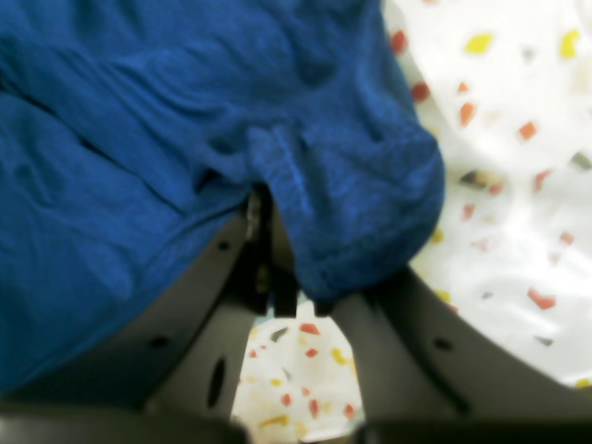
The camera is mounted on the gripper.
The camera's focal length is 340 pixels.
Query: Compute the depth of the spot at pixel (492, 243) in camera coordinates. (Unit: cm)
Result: The spot at pixel (492, 243) sits about 16.6 centimeters away.
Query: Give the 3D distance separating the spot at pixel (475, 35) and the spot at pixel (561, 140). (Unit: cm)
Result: roughly 5.8 centimeters
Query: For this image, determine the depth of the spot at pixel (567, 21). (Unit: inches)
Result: Around 5.2 inches.
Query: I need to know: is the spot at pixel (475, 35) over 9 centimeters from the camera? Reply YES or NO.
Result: YES
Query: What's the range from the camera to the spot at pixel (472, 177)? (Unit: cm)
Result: Roughly 16.1 centimeters.
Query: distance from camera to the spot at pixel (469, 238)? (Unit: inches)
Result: I'd say 6.7 inches.
